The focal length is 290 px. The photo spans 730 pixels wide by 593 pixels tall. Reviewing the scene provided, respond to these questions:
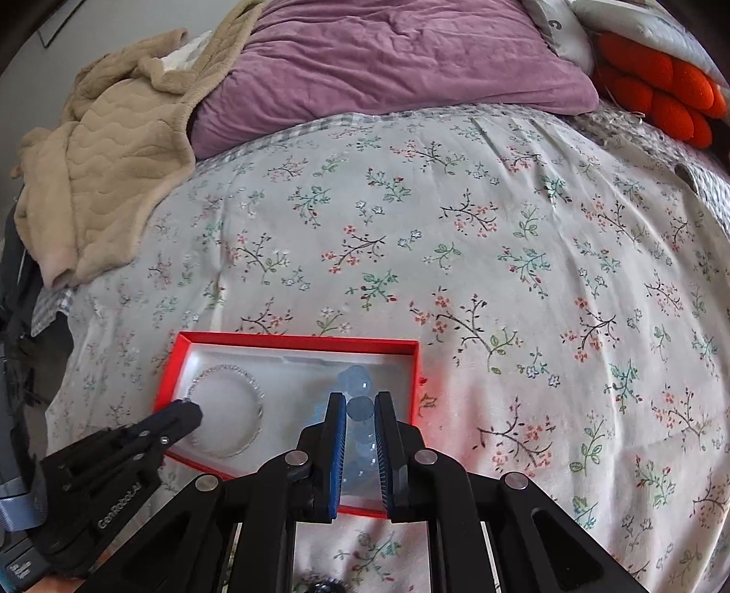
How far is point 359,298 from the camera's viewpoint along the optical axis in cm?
23.8

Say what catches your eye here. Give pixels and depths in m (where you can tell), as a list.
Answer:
- bracelet [357, 379]
- bangle [237, 370]
- box [293, 341]: 0.175 m

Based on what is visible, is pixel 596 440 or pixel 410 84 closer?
pixel 596 440

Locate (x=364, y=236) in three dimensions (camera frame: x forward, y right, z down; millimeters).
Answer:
(273, -1, -57)

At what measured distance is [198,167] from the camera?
1.579 ft

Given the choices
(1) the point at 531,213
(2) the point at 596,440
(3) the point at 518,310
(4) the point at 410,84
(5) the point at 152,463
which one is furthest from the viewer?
(4) the point at 410,84

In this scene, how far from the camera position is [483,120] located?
32.4cm

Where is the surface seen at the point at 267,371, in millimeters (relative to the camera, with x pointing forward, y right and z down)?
(182, -64, 49)

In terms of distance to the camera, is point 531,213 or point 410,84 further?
point 410,84

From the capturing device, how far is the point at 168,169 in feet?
1.469

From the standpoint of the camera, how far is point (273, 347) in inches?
7.25

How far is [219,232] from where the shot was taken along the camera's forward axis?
31.1 cm

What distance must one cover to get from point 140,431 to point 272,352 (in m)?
0.103

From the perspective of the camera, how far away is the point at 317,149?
13.27 inches

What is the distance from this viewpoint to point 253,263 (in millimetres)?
285

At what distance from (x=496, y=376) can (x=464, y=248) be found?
0.115 m

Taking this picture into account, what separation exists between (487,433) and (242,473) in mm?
156

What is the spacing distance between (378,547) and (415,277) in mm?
201
